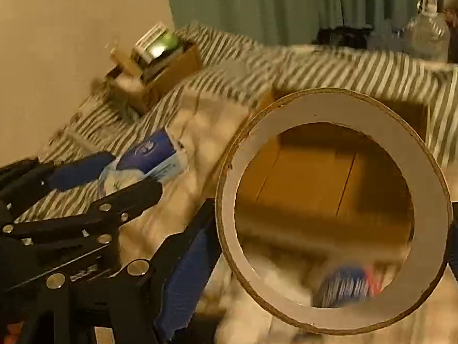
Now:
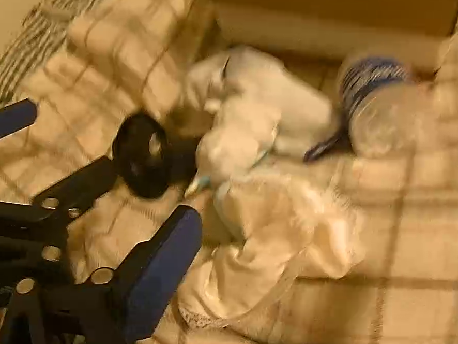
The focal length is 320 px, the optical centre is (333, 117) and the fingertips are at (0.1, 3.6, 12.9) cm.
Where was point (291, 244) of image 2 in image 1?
out of view
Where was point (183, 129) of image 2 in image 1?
[205, 309]
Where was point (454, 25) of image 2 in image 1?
[411, 239]
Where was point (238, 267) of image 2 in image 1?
out of view
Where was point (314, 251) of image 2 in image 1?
out of view
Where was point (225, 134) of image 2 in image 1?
[233, 327]
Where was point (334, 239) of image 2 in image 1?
out of view
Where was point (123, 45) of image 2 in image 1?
[150, 227]
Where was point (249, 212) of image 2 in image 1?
out of view
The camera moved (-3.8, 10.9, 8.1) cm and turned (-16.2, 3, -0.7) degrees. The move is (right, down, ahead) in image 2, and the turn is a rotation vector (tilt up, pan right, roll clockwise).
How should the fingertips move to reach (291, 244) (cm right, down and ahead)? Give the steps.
Same point in image 1: out of view, so can't triangulate
Estimated depth ~ 12.8 cm
Right of the camera ~ -1.8 cm
Down from the camera ~ 5.4 cm
From the fingertips = (right, down, depth) - fingertips = (-1.8, 5.4, 12.8) - (0.1, 3.6, 12.9) = (-1.9, 1.8, -0.1) cm
Is that point where the fingertips would close? maybe
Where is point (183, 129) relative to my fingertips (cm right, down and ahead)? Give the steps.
Same point in image 1: (205, 309)
Lens distortion: too large to triangulate
Estimated depth ~ 27.3 cm
Right of the camera ~ -13.9 cm
Down from the camera ~ 1.1 cm
From the fingertips = (right, down, depth) - fingertips = (-13.9, 1.1, 27.3) - (0.1, 3.6, 12.9) = (-14.0, -2.5, 14.4) cm
Is that point where the fingertips would close? no
